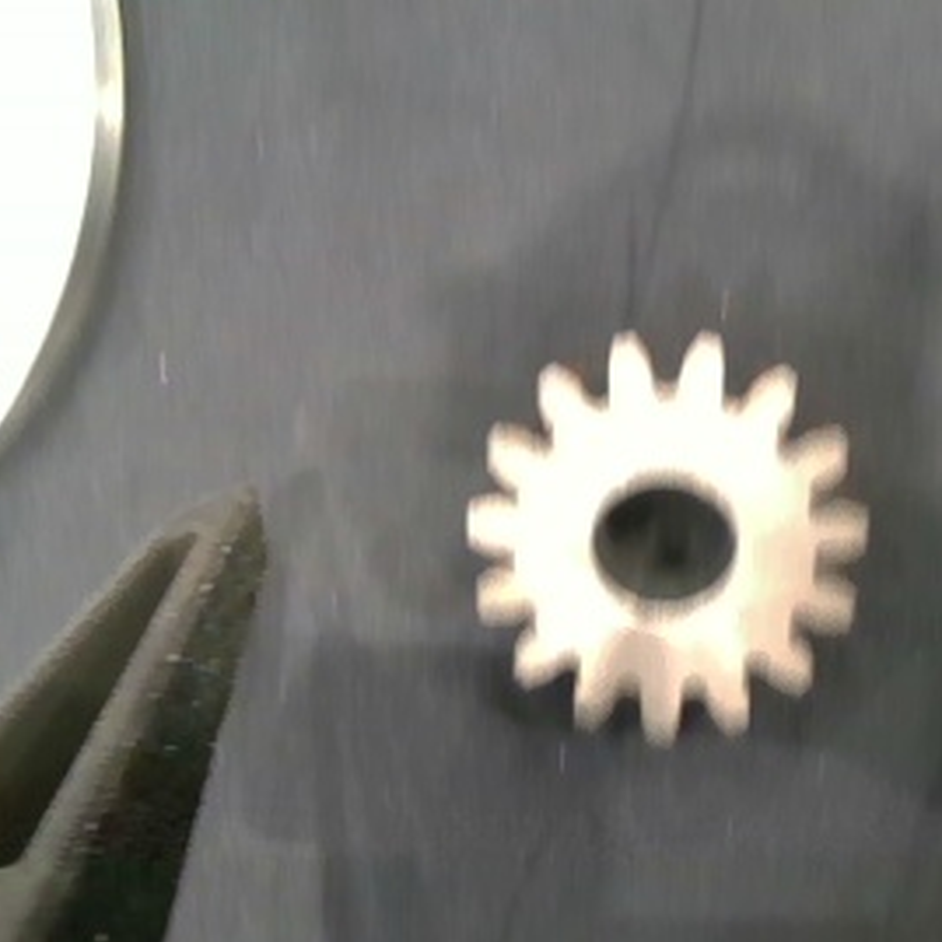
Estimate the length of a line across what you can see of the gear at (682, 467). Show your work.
Actual span ~ 3.9 cm
Endpoints: (632, 691), (713, 336)
Span in the image = sqrt((713 - 632)**2 + (691 - 336)**2) = 364 px
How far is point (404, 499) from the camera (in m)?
0.148
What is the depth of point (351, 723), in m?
0.156
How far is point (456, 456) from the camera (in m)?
0.146
